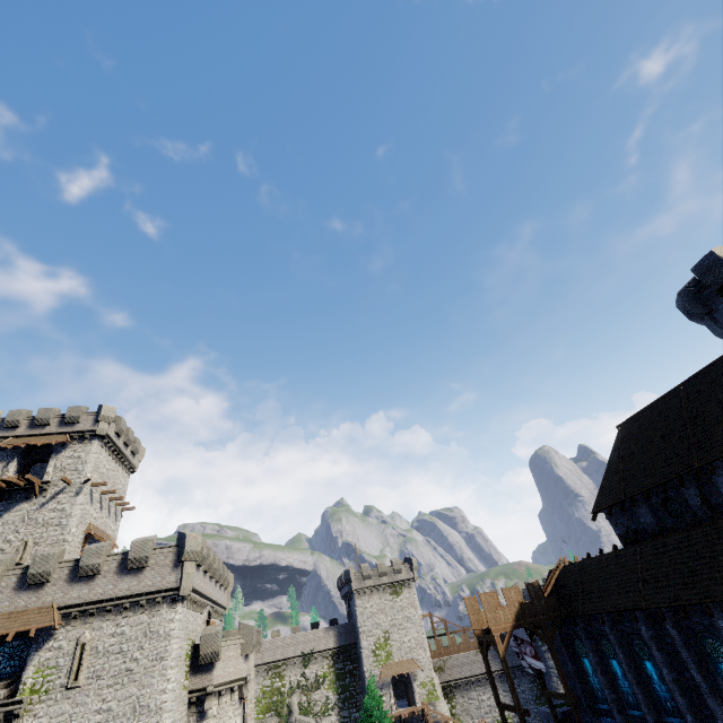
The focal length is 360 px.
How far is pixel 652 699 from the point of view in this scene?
21.8 metres

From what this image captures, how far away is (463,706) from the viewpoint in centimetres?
5016

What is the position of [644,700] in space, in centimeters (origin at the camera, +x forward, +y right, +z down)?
(2184, 1710, 2051)

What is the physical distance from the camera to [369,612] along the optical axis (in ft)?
176

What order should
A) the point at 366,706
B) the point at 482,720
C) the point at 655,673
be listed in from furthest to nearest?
the point at 482,720, the point at 366,706, the point at 655,673

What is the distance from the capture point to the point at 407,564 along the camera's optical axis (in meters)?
57.9

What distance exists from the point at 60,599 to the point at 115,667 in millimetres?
5847

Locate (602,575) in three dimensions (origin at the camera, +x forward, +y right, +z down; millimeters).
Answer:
(25688, 17138, 15212)

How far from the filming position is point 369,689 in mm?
36000

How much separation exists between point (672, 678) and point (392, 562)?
4152 cm

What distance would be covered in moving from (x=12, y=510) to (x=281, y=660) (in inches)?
1559

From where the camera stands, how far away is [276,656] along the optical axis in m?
50.8

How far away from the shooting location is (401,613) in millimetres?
54031

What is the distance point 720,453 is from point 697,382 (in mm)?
5637

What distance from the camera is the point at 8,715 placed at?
68.5ft

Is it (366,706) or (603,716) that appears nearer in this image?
(603,716)

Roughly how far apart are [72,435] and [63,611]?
17.8 meters

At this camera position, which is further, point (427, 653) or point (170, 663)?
point (427, 653)

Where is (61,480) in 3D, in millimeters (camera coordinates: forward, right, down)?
(32562, -27017, 10735)

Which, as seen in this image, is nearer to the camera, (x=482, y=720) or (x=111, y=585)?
(x=111, y=585)

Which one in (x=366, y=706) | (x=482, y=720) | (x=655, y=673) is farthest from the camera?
(x=482, y=720)

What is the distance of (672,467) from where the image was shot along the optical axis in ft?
74.8

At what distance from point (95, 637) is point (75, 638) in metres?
1.19
